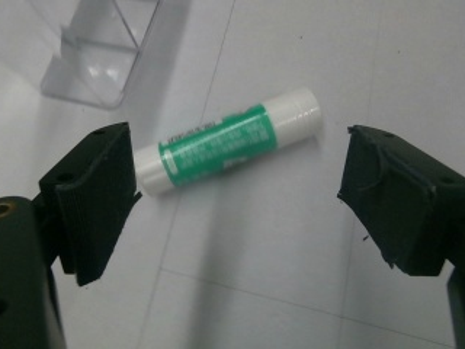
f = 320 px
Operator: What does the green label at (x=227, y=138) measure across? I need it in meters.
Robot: 0.023 m
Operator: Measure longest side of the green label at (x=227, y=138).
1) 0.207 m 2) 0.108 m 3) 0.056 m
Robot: 3)
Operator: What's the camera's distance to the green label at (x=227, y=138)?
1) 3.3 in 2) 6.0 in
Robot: 2)
